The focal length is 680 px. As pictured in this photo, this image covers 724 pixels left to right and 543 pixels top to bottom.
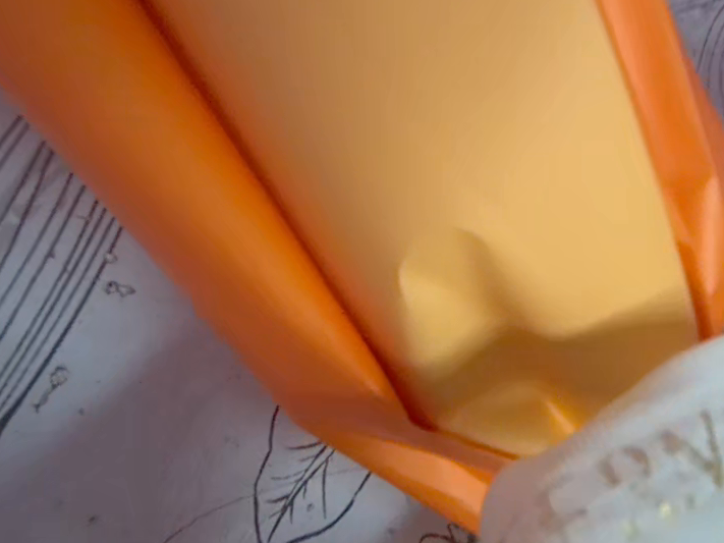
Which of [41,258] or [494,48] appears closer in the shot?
[494,48]

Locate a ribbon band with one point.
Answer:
(650,521)

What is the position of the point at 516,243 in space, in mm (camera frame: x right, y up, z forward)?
(21, 4, 93)

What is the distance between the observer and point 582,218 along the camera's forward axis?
0.300 feet

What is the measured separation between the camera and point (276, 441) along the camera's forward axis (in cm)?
16.5

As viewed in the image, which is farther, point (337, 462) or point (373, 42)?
point (337, 462)

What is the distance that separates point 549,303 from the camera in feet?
0.320

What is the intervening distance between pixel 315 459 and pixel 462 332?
73mm

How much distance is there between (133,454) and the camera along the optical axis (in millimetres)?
164

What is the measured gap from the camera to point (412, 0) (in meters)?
0.081

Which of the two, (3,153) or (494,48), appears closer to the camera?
(494,48)

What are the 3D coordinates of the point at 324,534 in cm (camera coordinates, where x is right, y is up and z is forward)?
(-0.7, -5.3, 16.1)

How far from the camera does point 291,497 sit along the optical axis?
0.163 metres

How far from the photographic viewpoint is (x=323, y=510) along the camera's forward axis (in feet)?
0.533

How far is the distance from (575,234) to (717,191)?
0.113 feet

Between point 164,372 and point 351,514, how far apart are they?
0.169 feet

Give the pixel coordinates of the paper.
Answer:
(344, 24)

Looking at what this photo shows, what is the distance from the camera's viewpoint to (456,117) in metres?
0.086
